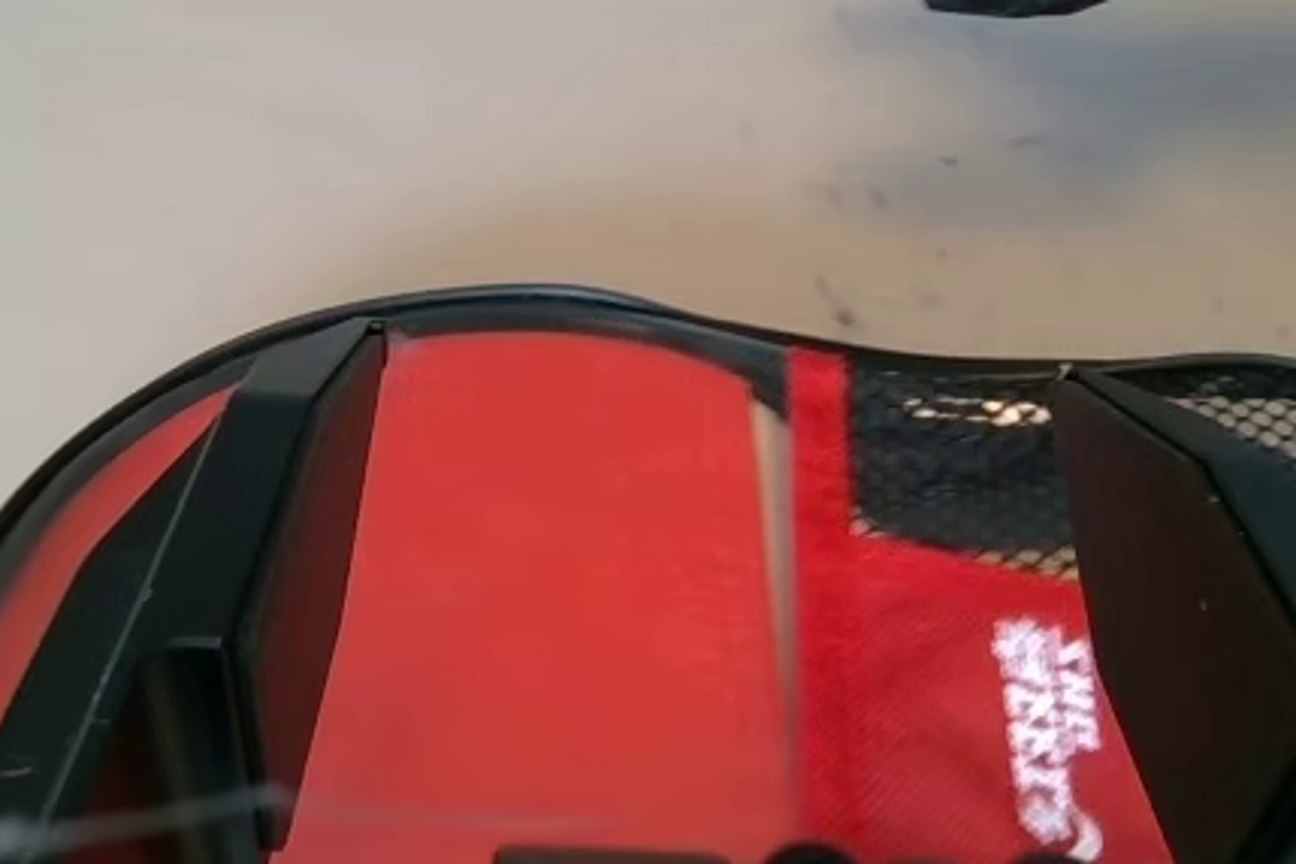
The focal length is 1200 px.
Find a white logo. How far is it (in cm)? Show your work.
Pixel: (1046, 750)
Opposite edges: (1010, 747), (1096, 733)
Size in the image = √((1096 - 1010)² + (747 - 733)²) = 87 px
True size ≈ 1.3 cm
Depth = focal length × true size / size in the image = 1200 × 1.3 / 87 = 17.9 cm
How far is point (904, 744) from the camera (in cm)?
19.3
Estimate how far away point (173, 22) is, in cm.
38.5
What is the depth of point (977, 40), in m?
0.366
